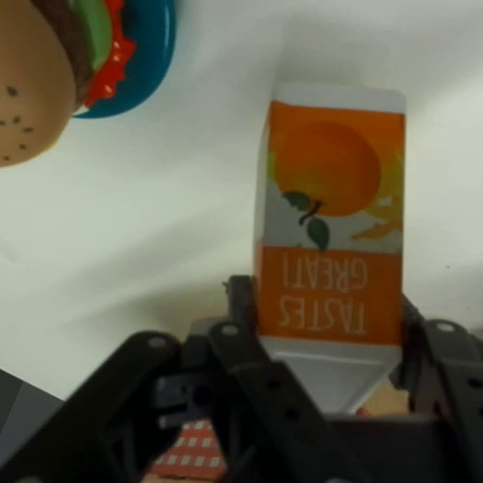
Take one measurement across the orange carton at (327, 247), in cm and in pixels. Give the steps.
Real span ≈ 4.2 cm
Edges: (254, 246), (403, 249)
Span in pixels = √((403 - 254)² + (249 - 246)²) = 149 px
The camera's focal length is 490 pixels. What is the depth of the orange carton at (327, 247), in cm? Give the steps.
Distance = focal length · real span / span in pixels = 490 · 4.2 / 149 = 13.8 cm
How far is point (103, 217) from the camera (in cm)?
26.4
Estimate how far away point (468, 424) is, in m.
0.09
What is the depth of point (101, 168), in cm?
23.4
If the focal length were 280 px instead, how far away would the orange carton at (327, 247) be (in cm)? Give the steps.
Distance = focal length · real span / span in pixels = 280 · 4.2 / 149 = 7.9 cm
